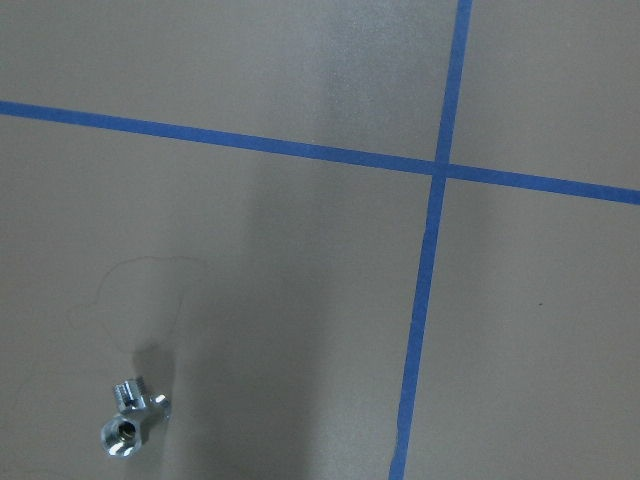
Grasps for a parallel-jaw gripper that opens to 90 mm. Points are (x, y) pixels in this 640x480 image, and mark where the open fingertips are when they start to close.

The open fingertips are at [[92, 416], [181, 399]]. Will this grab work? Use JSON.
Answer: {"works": true}

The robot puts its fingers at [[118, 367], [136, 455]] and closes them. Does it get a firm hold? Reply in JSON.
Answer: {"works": true}

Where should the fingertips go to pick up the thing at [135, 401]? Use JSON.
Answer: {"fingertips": [[102, 415], [171, 401]]}

